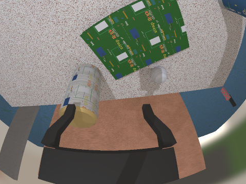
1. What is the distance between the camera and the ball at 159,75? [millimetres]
224mm
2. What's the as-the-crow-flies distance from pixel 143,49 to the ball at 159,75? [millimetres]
63mm
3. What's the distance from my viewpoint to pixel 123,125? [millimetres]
619mm
